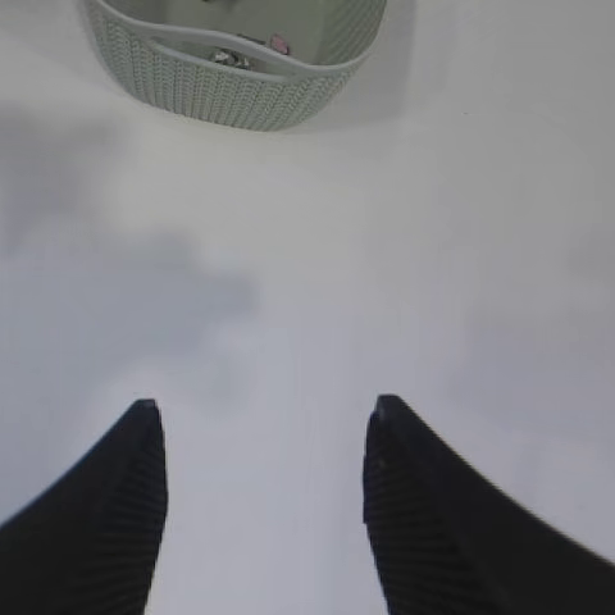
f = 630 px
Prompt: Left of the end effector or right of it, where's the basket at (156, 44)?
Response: left

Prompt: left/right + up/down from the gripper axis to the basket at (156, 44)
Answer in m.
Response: 0.045 left, 0.053 up

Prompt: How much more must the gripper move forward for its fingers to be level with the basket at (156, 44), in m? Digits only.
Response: 0.216

